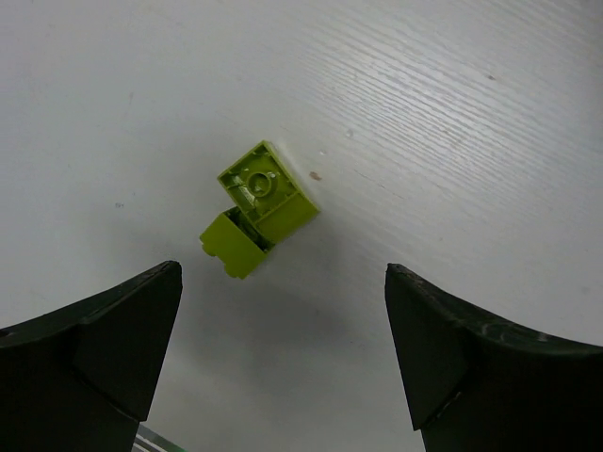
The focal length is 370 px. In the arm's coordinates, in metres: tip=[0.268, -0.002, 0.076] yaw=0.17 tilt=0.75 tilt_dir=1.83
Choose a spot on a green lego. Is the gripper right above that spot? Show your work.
Green lego: pixel (273, 207)
Going straight down, the gripper lands at: (296, 243)
Error right in the picture ≈ -0.009 m
Error up in the picture ≈ 0.022 m
Picture right, in the arm's axes = (cos(yaw), sin(yaw)) = (cos(0.17), sin(0.17)) = (0.986, 0.169)
Picture up, in the arm's axes = (-sin(yaw), cos(yaw)) = (-0.169, 0.986)
Move = error right × picture right + error up × picture up = -0.009 × (0.986, 0.169) + 0.022 × (-0.169, 0.986) = (-0.013, 0.020) m
Goal = tip + move = (0.268, -0.002) + (-0.013, 0.020) = (0.255, 0.018) m
Distance to move = √((-0.013)² + 0.020²) = 0.024 m
Lined up (within 0.02 m)? 0.024 ≥ 0.02, so no
